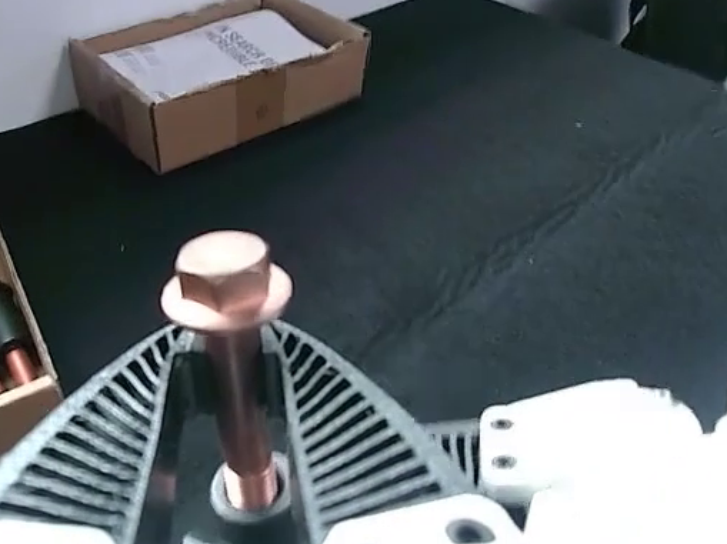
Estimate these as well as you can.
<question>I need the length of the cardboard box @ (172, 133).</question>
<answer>23.2 centimeters</answer>
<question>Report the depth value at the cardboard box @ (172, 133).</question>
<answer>43.3 centimeters</answer>
